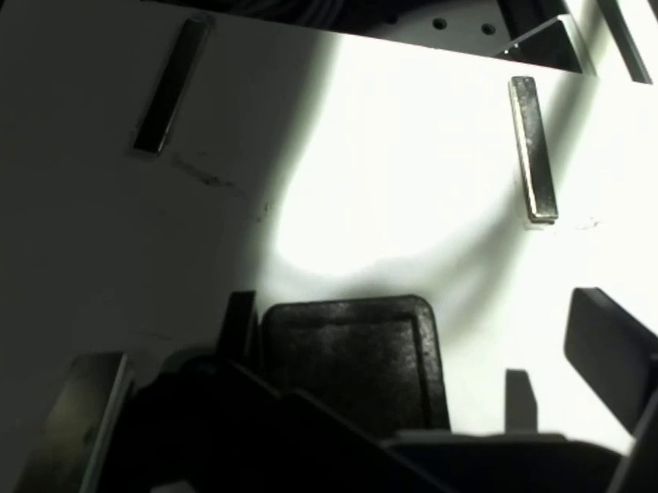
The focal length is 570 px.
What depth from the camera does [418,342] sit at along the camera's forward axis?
0.554 feet

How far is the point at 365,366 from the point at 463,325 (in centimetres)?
4.6

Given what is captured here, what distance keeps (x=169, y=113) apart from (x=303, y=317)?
0.318 feet

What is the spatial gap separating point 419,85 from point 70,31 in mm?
138

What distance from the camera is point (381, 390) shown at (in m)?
0.164

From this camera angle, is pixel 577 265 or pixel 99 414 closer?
pixel 99 414

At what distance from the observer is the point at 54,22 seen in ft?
0.730

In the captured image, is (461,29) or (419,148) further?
(461,29)

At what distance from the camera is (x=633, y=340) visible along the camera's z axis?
0.130m

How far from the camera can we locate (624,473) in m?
0.078

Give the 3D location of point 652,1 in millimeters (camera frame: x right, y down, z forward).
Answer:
(183, -139, 329)

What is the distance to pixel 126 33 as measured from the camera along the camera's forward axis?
0.732 ft

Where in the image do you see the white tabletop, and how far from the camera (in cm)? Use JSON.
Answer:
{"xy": [73, 227], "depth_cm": 19.6}

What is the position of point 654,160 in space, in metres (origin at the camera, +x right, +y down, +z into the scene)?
(0.122, -0.032, 0.218)

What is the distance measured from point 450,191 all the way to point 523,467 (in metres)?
0.134

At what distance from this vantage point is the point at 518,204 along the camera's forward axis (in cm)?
21.0

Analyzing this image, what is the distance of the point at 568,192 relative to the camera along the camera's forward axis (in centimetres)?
21.3

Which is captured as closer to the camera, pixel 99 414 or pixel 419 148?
pixel 99 414
